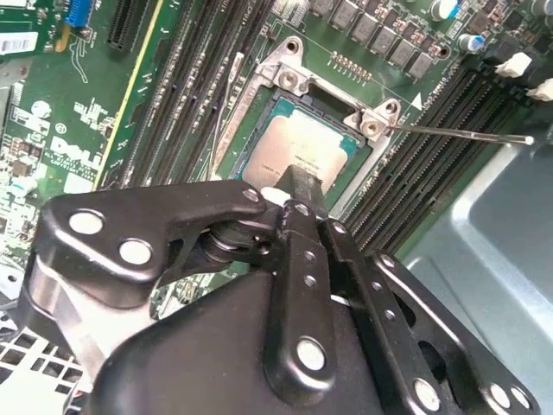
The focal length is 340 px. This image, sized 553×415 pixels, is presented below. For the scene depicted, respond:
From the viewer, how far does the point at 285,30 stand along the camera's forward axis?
0.153 metres

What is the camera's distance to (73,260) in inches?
2.46

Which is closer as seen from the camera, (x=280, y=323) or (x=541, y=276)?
(x=280, y=323)

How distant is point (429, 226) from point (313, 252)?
13.5 centimetres

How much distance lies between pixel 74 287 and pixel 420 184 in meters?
0.171

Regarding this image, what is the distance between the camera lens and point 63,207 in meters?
0.068

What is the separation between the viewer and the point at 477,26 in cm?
15.1

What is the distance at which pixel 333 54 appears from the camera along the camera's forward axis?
0.157 m

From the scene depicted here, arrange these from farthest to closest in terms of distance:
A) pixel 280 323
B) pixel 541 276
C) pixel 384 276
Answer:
pixel 541 276, pixel 384 276, pixel 280 323

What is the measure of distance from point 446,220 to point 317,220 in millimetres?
103

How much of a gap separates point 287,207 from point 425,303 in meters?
0.054

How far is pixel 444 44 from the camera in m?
0.156

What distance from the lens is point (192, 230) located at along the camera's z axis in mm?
93

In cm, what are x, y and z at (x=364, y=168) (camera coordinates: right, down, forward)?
(4.8, -2.0, 18.3)

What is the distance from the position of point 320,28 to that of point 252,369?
0.474 feet

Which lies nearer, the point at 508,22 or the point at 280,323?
the point at 280,323

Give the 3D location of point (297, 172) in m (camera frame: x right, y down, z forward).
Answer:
(0.010, -0.015, 0.159)

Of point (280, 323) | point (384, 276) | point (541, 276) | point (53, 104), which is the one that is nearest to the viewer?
point (280, 323)

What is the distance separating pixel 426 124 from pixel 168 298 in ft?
0.603

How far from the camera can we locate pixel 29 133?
17.3cm

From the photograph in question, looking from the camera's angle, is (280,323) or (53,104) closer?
(280,323)

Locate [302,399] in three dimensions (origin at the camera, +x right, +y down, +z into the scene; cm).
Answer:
(0.5, 3.2, 5.7)

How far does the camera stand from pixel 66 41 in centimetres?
14.7
